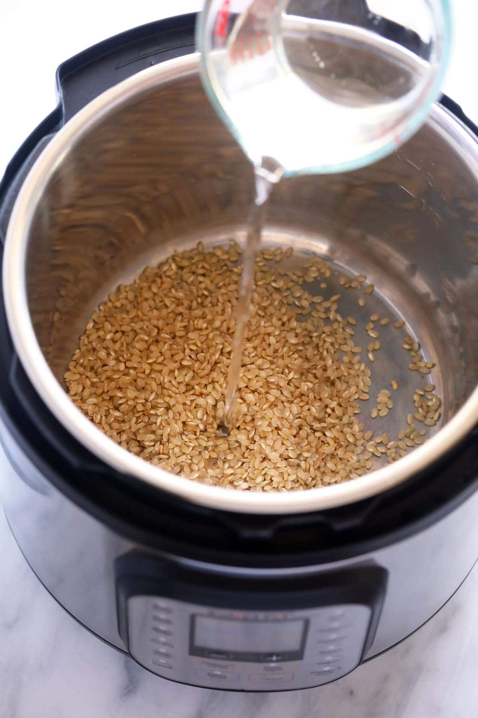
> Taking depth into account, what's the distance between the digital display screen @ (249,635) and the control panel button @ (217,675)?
Around 64 mm
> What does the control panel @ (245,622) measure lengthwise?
Around 128 mm
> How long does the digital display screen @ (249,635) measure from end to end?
Around 56 mm
